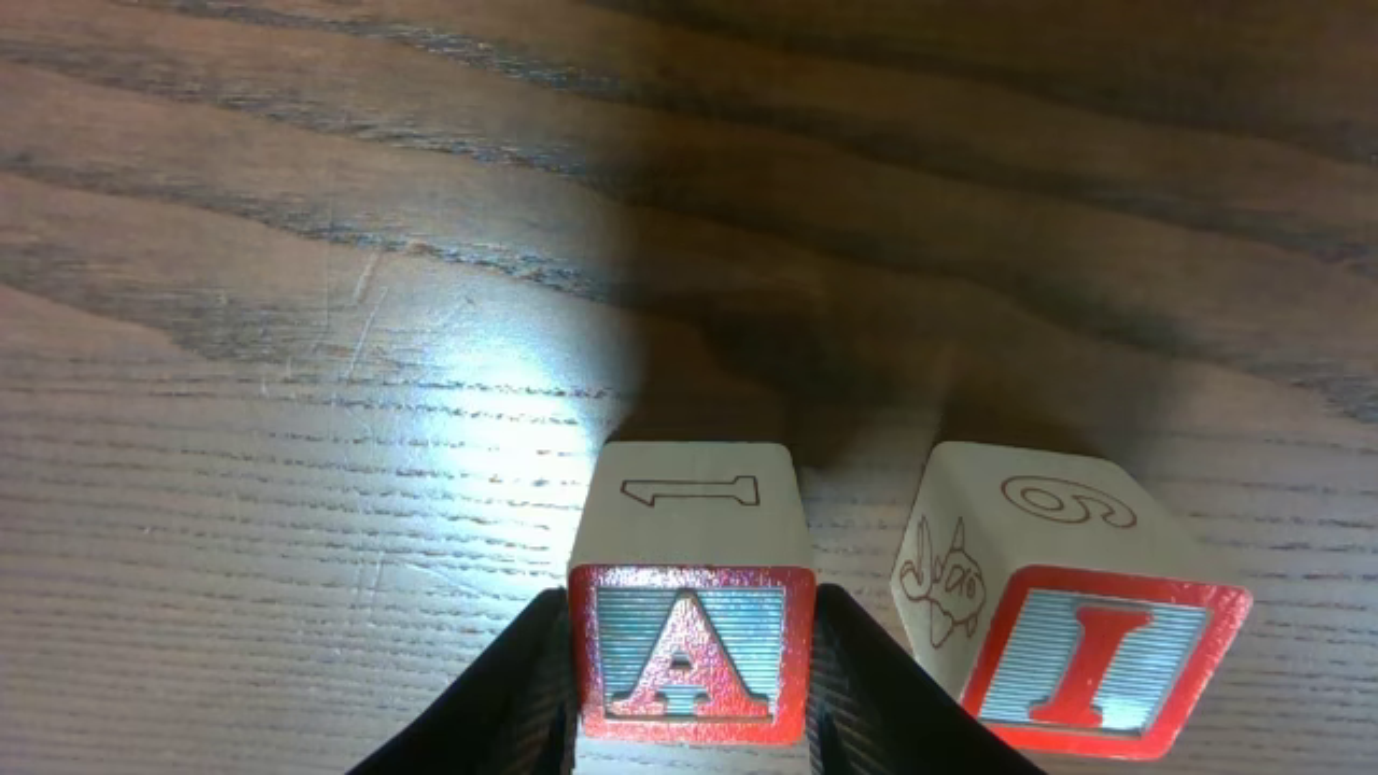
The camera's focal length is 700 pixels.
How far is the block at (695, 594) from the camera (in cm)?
8.4
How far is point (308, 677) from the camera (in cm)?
13.1
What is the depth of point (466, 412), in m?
0.108
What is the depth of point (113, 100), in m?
0.090
